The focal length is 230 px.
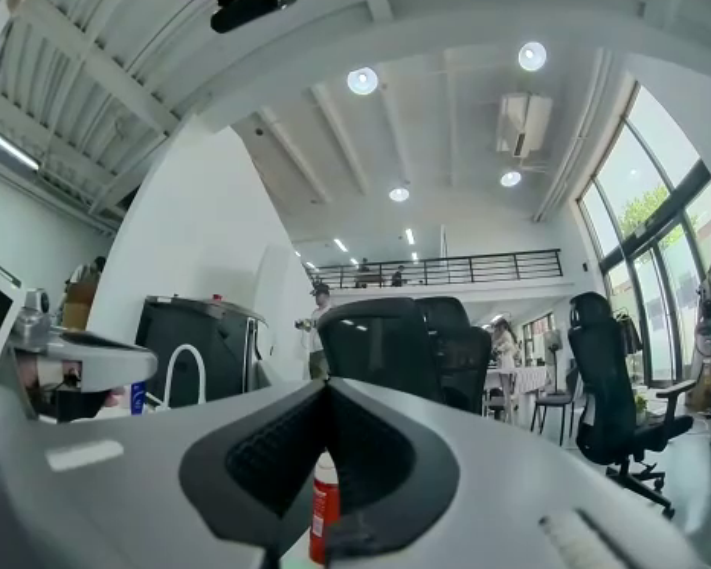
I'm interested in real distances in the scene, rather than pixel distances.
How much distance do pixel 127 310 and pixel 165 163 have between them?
89.1cm

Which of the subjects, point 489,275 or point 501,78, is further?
point 489,275

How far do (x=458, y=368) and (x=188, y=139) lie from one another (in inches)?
80.20

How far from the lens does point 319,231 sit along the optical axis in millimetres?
6623

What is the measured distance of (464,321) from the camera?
0.96 metres

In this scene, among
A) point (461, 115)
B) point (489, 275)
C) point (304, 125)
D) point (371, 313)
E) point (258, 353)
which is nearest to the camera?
point (371, 313)

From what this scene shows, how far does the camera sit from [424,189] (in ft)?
18.89

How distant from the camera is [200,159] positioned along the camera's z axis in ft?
4.13

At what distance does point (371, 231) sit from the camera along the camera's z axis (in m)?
6.21

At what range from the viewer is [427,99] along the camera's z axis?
140.43 inches

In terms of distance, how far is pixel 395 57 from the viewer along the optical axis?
0.87 m

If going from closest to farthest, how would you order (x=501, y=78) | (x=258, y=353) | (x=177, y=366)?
1. (x=177, y=366)
2. (x=258, y=353)
3. (x=501, y=78)

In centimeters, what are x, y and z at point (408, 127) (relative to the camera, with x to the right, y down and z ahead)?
(118.9, -329.9, 421.4)

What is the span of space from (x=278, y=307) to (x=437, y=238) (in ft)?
16.25

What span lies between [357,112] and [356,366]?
202.03 inches

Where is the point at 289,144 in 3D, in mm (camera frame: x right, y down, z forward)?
(-1507, -3287, 4634)

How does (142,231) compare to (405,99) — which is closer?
(142,231)

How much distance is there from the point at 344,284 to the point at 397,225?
2177mm

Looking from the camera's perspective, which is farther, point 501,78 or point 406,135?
point 406,135

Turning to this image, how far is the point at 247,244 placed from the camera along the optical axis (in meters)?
2.84

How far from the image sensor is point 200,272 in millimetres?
2032

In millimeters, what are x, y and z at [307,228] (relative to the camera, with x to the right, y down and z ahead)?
(-1455, -1723, 6727)

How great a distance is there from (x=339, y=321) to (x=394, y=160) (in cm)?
564.0
